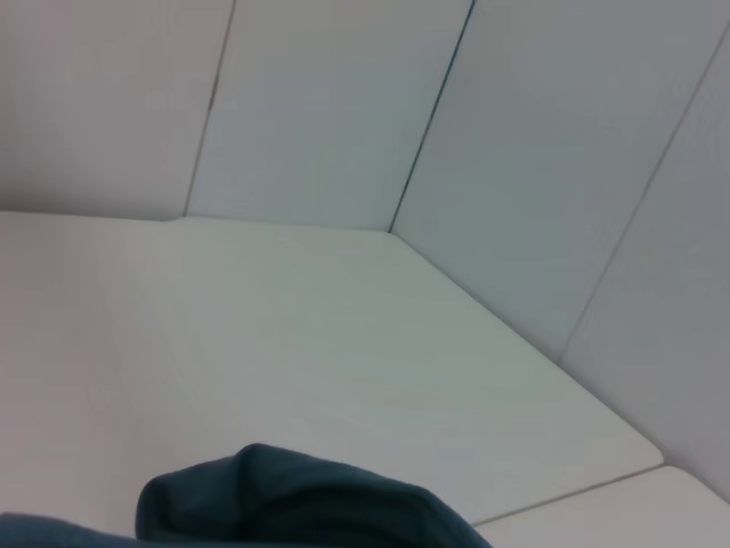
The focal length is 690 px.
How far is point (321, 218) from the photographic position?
1127mm

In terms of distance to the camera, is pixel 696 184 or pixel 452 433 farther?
pixel 696 184

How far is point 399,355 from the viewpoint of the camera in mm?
839

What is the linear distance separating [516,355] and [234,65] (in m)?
0.540

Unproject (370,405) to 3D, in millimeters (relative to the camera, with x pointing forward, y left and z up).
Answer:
(719, -13, -132)

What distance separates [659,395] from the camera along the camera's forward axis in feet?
2.840

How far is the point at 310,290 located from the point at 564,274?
0.354 meters

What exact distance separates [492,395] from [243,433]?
1.121 feet

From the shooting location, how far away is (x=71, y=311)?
0.689 metres

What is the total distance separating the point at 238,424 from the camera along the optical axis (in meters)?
0.621

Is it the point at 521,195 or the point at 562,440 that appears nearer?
the point at 562,440

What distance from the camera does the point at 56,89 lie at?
80.4cm

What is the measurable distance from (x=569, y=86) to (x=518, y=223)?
7.92 inches

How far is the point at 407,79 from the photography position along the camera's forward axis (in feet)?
3.555

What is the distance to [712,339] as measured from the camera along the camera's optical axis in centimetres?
81.5

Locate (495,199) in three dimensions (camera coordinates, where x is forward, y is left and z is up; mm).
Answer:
(1060, -210, 121)

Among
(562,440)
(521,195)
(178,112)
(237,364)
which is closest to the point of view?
(237,364)
